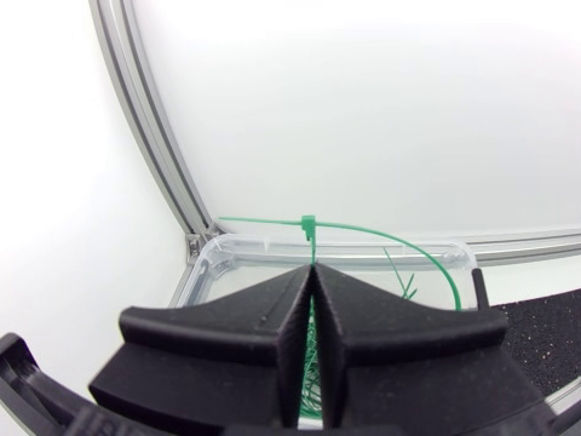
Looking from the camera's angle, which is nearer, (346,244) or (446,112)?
(446,112)

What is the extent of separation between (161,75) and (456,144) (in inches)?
15.91

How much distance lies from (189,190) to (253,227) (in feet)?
0.424

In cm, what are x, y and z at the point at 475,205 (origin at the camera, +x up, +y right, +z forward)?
(1.5, 28.3, 35.4)

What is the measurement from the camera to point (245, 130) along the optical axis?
1.146 feet

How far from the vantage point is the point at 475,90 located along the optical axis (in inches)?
9.45

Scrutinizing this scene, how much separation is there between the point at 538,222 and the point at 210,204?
593 mm

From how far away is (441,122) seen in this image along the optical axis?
11.10 inches

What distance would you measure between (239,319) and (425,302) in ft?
1.307

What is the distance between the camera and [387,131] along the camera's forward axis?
1.012 ft

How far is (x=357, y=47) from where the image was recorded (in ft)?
0.805

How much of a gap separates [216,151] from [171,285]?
9.03 inches

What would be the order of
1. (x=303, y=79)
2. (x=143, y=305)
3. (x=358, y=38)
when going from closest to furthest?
(x=358, y=38) < (x=303, y=79) < (x=143, y=305)

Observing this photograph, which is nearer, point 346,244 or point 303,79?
point 303,79

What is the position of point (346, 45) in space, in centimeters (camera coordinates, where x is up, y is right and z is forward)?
(18.3, 5.8, 24.6)

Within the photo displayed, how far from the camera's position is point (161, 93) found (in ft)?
1.069

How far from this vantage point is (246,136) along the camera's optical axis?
0.355 metres

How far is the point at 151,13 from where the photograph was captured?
24.4cm

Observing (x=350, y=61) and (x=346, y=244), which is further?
(x=346, y=244)

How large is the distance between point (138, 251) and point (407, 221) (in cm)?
40.6

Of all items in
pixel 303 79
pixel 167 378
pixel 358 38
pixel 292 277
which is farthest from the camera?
pixel 303 79

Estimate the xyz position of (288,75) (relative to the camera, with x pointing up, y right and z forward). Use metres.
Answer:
(0.162, -0.004, 0.285)

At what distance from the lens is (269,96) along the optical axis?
0.308m
